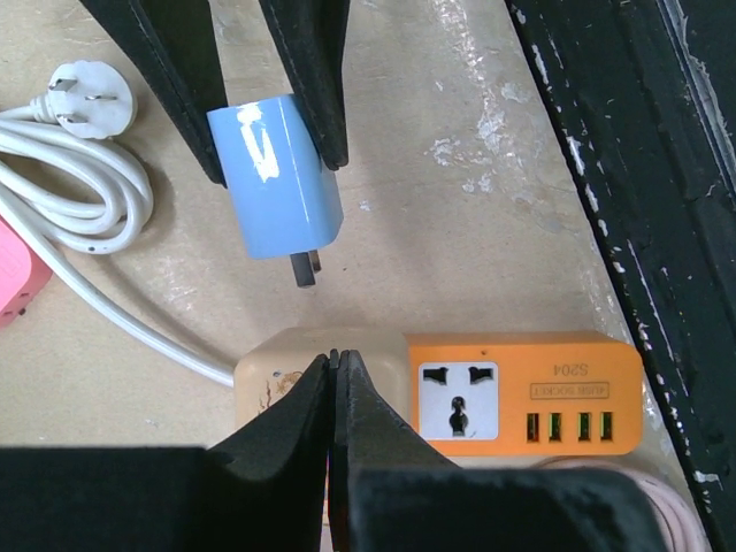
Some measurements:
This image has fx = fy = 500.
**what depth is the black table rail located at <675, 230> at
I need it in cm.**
23.1 centimetres

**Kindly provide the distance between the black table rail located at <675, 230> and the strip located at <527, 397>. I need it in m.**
0.108 metres

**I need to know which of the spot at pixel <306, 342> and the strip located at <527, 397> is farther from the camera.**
the strip located at <527, 397>

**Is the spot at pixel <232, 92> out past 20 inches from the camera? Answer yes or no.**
no

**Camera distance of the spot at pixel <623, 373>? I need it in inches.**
8.2 inches

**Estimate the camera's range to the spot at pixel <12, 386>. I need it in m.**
0.251 metres

